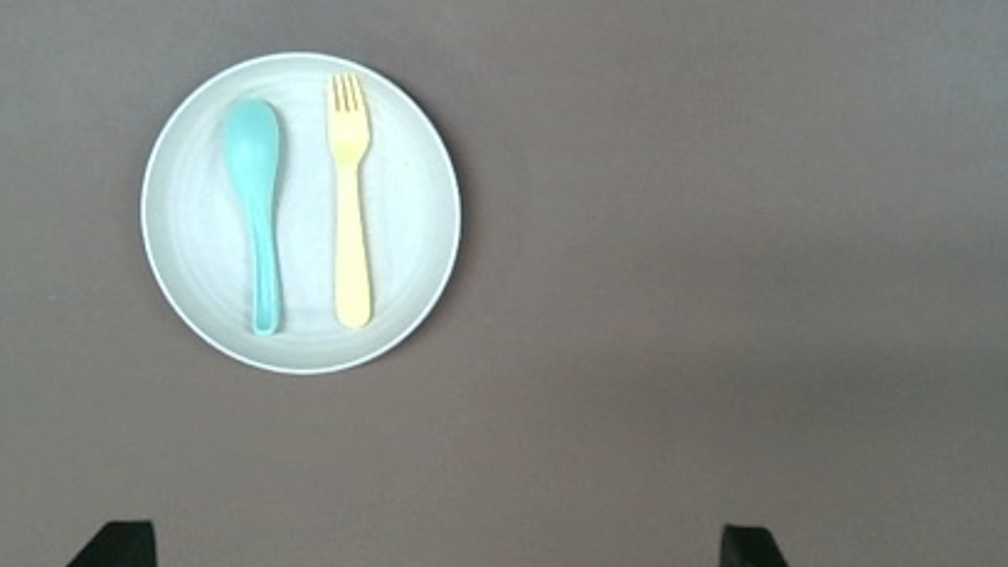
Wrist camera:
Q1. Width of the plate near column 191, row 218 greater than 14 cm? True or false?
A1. true

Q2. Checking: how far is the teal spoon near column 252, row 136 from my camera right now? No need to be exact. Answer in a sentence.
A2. From the viewpoint of this photo, the teal spoon near column 252, row 136 is 59 cm away.

